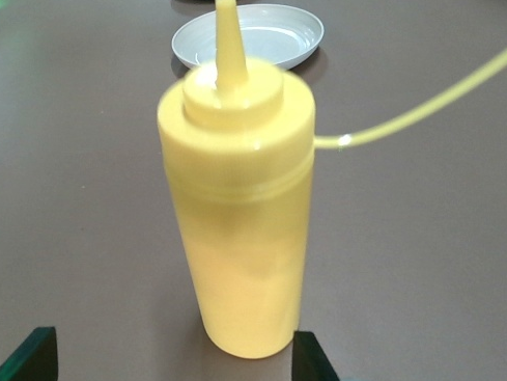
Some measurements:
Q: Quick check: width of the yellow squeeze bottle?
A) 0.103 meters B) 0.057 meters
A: B
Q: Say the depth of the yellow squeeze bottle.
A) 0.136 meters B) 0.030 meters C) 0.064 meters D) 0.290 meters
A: A
